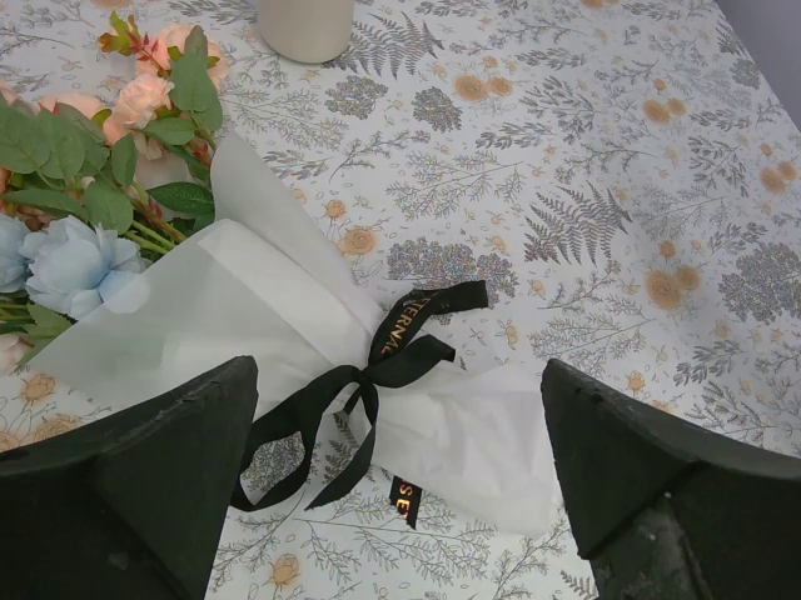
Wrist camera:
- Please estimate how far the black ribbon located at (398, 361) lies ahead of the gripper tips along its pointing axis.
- About 11.7 centimetres
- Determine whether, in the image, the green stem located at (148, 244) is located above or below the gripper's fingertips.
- Above
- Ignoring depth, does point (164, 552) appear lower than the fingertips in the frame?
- Yes
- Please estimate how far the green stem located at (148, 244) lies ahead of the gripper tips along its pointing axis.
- About 17.9 centimetres
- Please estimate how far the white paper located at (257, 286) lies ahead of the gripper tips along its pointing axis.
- About 14.3 centimetres
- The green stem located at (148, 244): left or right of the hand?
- Left
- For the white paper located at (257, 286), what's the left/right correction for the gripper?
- Left by 9.8 centimetres
